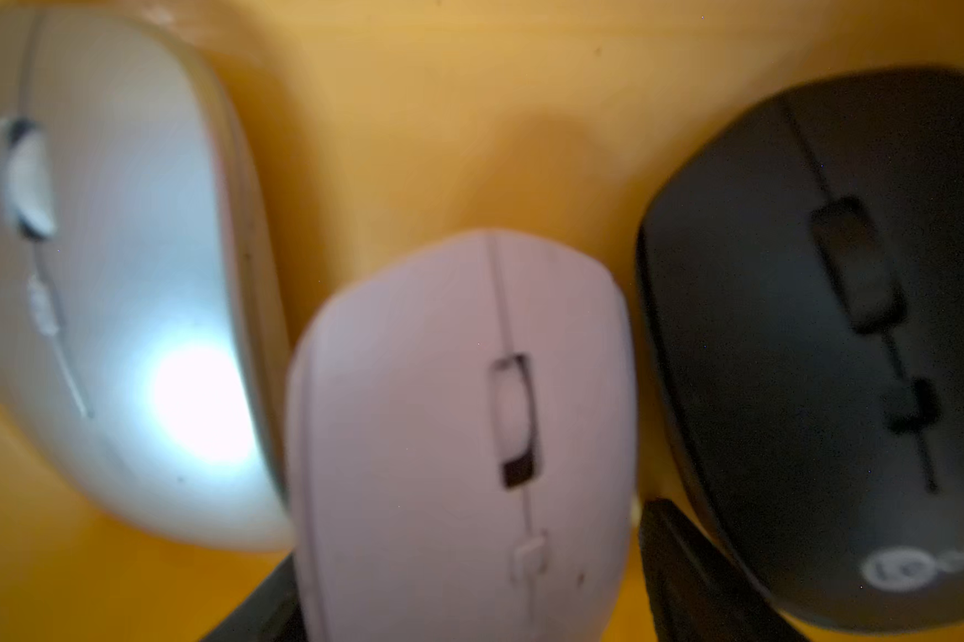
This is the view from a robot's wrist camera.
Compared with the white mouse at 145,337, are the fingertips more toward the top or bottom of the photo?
bottom
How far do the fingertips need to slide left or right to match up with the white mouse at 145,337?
0.072 meters left
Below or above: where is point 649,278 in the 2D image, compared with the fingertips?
above
